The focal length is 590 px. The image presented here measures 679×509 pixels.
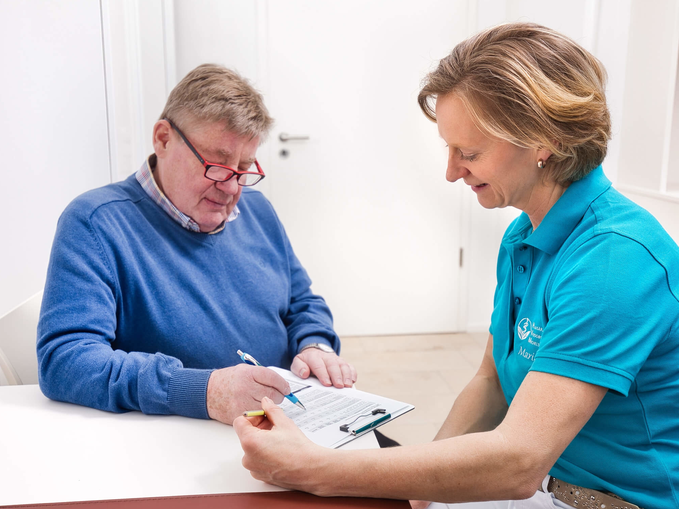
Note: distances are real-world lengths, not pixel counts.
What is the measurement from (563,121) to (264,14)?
2554 mm

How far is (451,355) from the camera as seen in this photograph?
10.6 ft

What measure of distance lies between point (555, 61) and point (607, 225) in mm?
257

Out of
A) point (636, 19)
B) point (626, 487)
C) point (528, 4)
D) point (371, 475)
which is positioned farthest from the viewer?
point (528, 4)

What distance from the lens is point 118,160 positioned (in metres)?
2.15

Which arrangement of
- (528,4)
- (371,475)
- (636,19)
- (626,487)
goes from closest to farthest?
(371,475) < (626,487) < (636,19) < (528,4)

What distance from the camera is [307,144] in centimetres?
328

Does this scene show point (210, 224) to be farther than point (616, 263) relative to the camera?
Yes

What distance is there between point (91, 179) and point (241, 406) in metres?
1.42

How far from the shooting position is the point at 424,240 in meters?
3.47

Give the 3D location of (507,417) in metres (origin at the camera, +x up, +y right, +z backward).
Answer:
(-0.22, 0.23, -0.81)

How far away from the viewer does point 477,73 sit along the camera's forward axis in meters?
0.92

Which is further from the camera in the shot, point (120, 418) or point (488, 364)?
point (488, 364)

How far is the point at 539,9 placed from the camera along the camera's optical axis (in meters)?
3.10

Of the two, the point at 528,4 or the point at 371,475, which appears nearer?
the point at 371,475

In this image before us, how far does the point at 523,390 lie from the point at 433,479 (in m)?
0.17

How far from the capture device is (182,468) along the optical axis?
79cm

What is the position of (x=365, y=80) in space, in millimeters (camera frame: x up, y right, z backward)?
(953, 138, -3266)

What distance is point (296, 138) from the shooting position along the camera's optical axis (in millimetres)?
3256

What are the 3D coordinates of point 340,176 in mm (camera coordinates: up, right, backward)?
(438, 3, -3343)

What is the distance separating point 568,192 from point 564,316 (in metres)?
0.23

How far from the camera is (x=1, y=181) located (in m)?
1.54

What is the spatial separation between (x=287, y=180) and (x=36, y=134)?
5.70 feet
